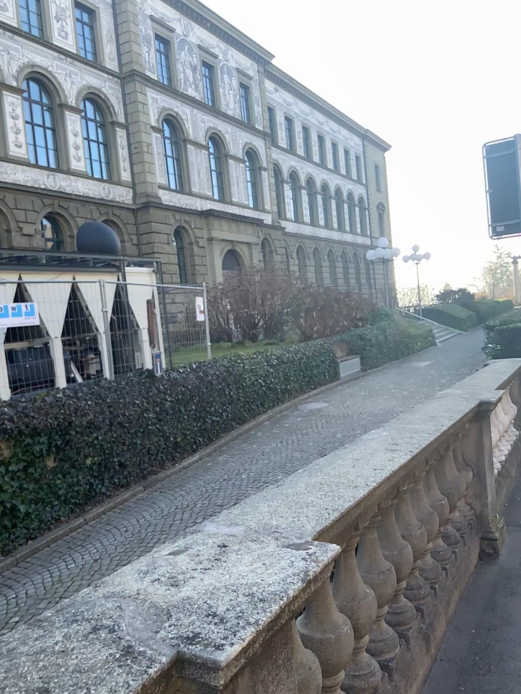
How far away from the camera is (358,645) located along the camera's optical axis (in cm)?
210

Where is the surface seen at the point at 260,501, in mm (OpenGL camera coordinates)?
(3, -470, -1684)

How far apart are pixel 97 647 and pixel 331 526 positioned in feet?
3.07

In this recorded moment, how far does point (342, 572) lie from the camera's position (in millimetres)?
2045

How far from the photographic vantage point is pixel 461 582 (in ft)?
10.7

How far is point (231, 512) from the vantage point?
5.33ft

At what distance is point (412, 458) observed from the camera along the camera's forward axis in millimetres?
2225

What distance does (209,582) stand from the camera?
46.2 inches

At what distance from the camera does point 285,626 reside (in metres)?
1.31

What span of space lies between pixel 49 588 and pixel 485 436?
333 cm

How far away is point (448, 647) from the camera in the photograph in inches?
110

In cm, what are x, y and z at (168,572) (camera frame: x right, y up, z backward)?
(-19, -49, -124)

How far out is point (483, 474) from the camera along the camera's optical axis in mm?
3861

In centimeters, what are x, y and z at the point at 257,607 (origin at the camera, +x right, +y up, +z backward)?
(0, -50, -108)
